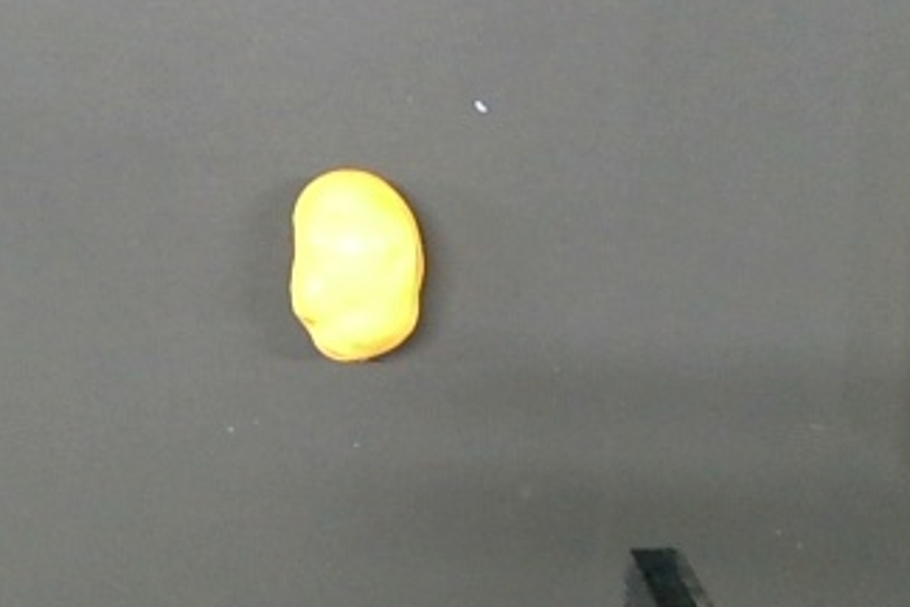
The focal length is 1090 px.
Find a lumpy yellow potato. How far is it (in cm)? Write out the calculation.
Pixel: (355, 268)
Endpoints: (358, 170), (358, 361)
Apparent size = 361 - 170 = 191 px
Actual size ≈ 9.3 cm
Distance = focal length · actual size / apparent size = 1090 · 9.3 / 191 = 53.1 cm
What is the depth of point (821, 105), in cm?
54.8
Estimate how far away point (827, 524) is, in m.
0.574
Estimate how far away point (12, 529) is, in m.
0.592
